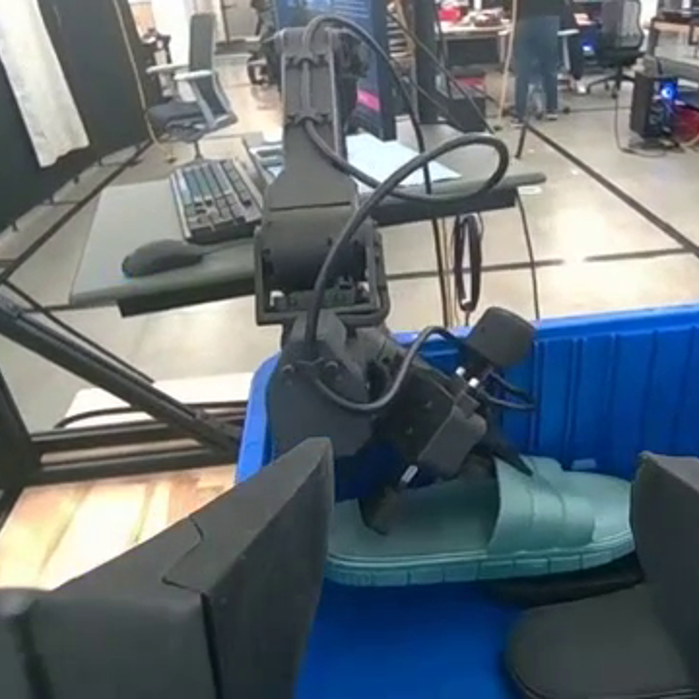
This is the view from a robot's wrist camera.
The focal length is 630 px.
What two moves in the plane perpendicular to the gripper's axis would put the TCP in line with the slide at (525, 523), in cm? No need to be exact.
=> The alignment correction needed for the slide at (525, 523) in the gripper's own frame is 7 centimeters to the right and 22 centimeters down.
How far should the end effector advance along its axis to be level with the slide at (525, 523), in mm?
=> To be level with the slide at (525, 523), the gripper must still advance 292 millimeters.
